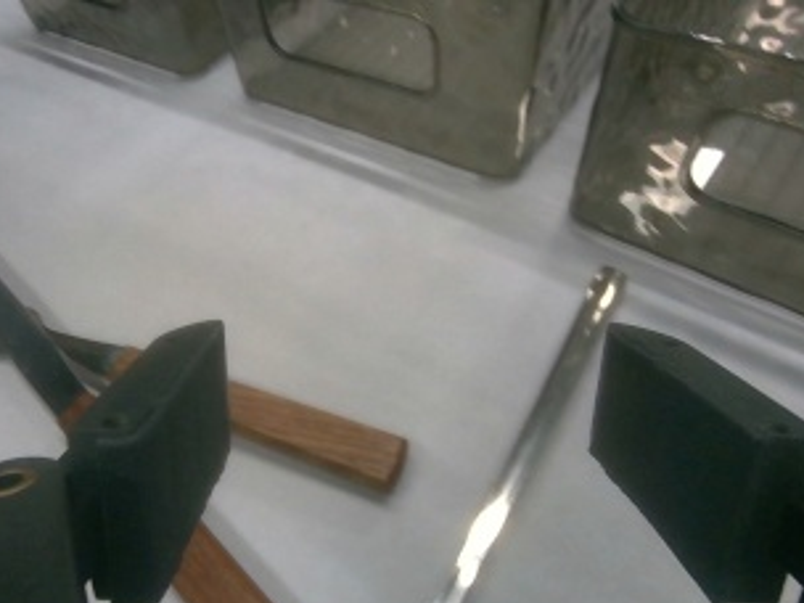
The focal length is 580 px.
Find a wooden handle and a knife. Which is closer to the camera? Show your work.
Wooden handle: pixel (358, 450), depth ≈ 16.2 cm
Knife: pixel (11, 323), depth ≈ 20.6 cm
Depths: 16.2 < 20.6
Answer: wooden handle
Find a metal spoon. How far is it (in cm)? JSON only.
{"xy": [606, 284], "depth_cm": 19.9}
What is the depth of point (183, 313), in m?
0.212
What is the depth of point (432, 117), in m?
0.228
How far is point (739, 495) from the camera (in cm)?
6.9
